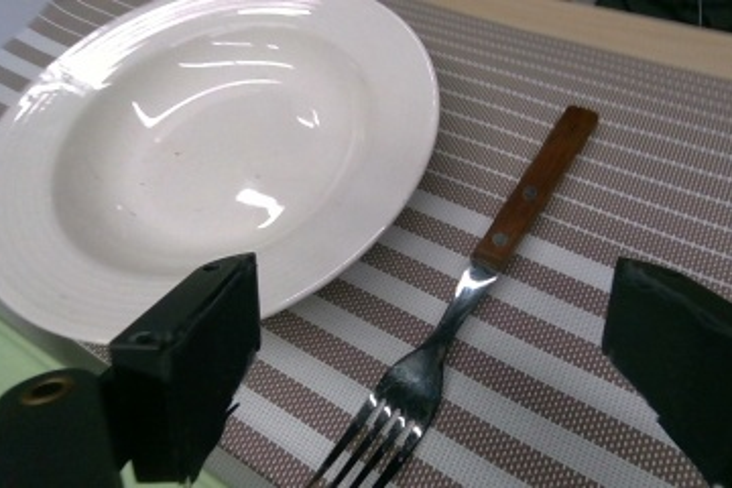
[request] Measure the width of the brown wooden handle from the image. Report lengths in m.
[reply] 0.015 m wide.
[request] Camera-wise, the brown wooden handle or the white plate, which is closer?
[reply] The brown wooden handle, I think.
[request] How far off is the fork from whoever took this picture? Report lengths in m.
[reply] I'd say 0.162 m.
